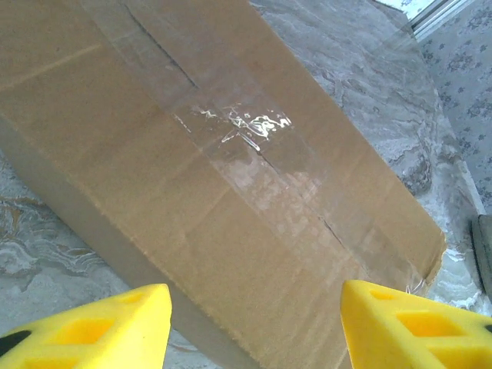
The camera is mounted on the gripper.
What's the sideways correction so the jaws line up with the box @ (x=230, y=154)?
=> left by 1.1 cm
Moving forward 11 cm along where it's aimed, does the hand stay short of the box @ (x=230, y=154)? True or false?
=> false
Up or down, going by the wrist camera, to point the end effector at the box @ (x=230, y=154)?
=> up
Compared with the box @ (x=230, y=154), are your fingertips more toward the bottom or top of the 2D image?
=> bottom
